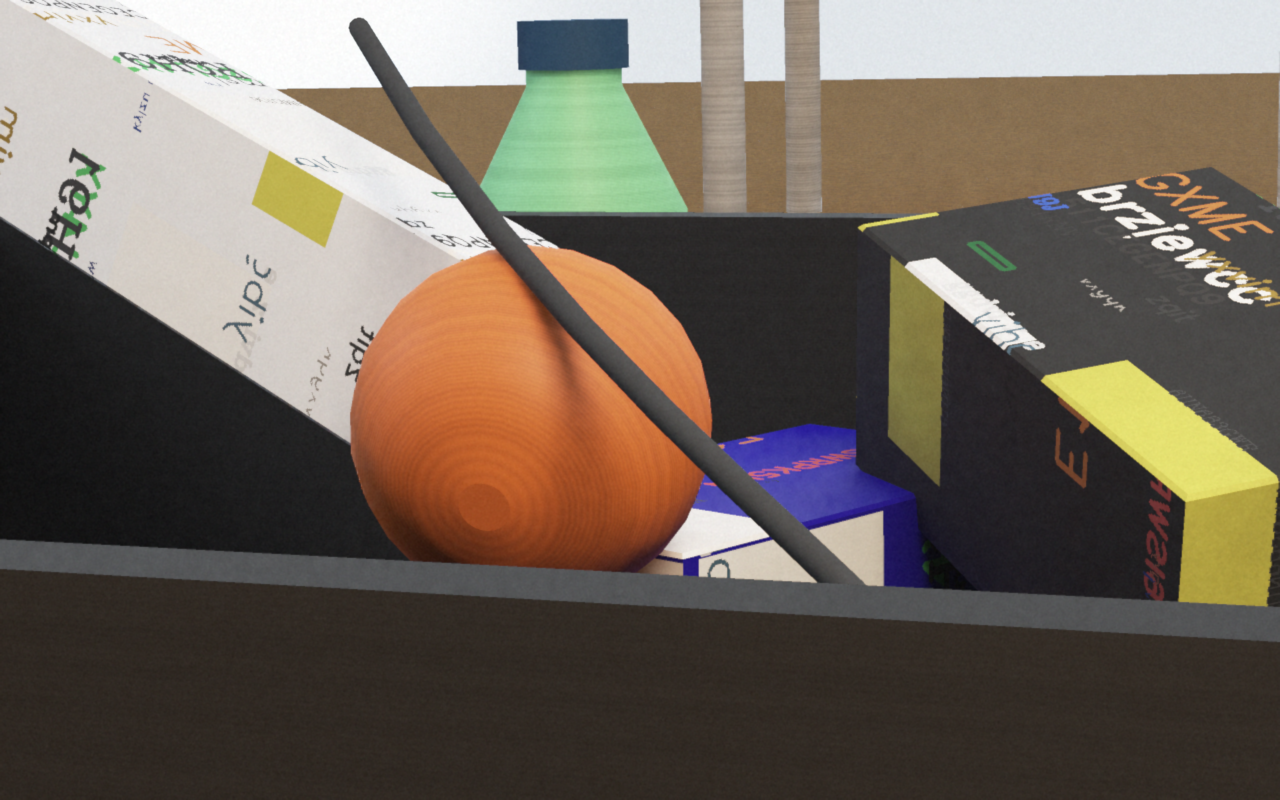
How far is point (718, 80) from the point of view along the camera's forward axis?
1.620 metres

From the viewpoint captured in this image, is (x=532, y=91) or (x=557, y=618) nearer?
(x=557, y=618)

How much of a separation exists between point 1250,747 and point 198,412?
0.498 m

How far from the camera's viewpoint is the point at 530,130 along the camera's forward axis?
0.670 metres

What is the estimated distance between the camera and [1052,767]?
22.2 centimetres

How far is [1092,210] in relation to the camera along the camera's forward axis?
494 mm

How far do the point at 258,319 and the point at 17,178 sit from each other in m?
0.076

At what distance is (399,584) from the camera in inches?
9.52

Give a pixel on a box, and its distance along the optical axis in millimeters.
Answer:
[1083, 387], 423 millimeters

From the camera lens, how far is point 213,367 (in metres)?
0.680

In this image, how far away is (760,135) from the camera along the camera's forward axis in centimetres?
309.7

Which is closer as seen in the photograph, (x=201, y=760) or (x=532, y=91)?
(x=201, y=760)

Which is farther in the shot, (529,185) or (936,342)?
(529,185)

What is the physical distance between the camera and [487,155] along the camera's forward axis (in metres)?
2.830

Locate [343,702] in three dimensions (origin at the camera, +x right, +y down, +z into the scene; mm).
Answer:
(-28, 29, 243)

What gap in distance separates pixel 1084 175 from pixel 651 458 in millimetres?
1976

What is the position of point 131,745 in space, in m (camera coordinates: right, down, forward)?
(-0.050, 0.034, 0.251)

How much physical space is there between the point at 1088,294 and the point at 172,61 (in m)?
0.204
